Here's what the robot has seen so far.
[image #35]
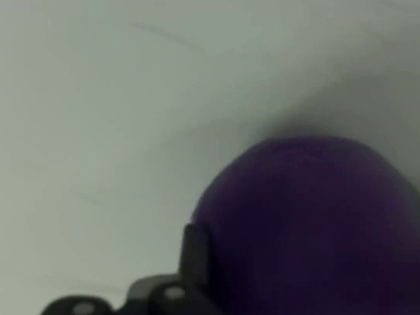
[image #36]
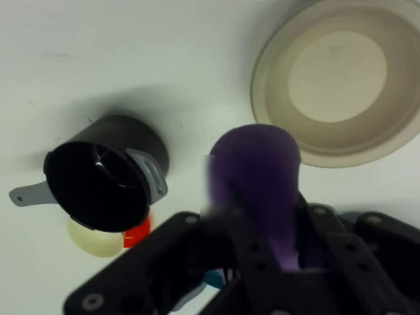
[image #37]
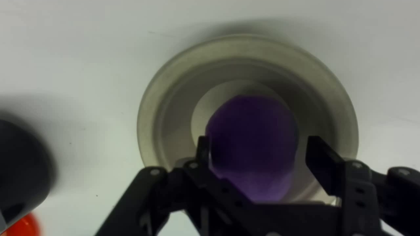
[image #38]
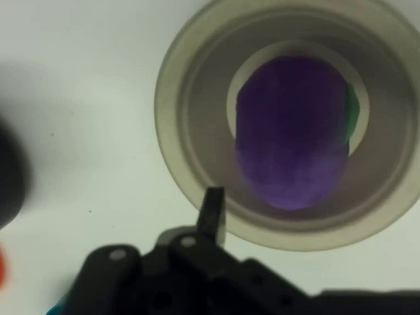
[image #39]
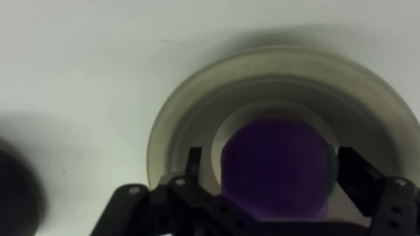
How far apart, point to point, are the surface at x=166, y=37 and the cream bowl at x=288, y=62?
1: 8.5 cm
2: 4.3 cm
1: 8.5 cm
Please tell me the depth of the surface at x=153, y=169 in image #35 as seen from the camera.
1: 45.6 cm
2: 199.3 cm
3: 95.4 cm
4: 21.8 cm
4: 21.8 cm
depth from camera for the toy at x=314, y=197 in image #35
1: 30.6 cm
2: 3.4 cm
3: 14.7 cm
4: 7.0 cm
3: 14.7 cm
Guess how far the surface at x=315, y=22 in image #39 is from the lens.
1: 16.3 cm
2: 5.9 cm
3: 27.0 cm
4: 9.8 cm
1: 16.3 cm
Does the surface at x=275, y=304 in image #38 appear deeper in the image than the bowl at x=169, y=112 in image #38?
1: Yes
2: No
2: No
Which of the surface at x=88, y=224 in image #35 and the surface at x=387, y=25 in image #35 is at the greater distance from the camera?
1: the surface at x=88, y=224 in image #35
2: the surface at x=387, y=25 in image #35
1: the surface at x=88, y=224 in image #35
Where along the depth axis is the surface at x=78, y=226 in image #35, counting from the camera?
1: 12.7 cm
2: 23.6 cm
2: 23.6 cm
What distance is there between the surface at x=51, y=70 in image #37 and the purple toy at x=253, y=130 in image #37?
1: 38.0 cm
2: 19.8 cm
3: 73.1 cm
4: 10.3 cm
2: 19.8 cm
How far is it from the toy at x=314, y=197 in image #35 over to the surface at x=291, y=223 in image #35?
0.9 cm
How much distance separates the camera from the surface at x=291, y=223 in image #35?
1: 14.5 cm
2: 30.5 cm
1: 14.5 cm
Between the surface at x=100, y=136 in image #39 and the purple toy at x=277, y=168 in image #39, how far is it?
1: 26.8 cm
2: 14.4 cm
2: 14.4 cm
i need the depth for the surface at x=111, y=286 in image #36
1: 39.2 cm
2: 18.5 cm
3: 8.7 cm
3: 8.7 cm
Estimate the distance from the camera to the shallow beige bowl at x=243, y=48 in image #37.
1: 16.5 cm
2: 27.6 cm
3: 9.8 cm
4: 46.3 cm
1: 16.5 cm
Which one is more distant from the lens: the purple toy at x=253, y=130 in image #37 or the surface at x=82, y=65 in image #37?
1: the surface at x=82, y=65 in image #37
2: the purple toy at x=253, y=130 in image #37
1: the surface at x=82, y=65 in image #37
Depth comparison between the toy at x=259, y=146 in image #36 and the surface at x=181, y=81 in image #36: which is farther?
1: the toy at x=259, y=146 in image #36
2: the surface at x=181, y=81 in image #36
2: the surface at x=181, y=81 in image #36
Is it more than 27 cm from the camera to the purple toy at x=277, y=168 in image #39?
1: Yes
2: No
2: No
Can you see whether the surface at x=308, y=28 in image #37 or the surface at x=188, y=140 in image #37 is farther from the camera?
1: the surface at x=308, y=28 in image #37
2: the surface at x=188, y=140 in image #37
2: the surface at x=188, y=140 in image #37
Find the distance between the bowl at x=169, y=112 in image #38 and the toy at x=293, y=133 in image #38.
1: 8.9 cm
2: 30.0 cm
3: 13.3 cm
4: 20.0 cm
1: 8.9 cm
